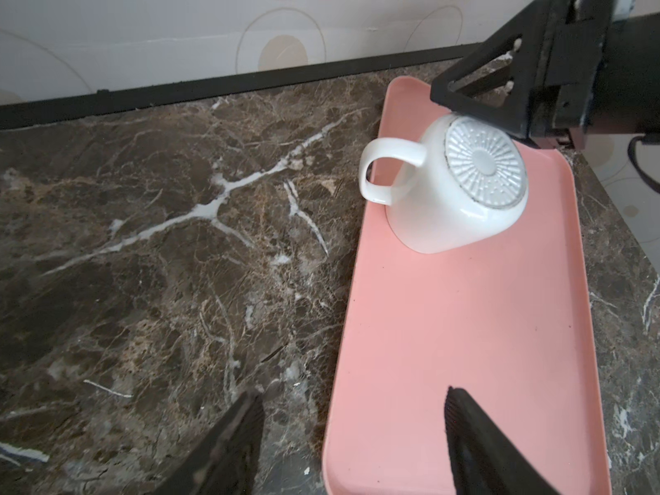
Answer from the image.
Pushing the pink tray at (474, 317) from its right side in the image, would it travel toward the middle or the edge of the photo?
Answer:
the middle
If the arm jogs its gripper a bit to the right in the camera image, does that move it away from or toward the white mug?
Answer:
toward
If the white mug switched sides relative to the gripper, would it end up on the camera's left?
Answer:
yes
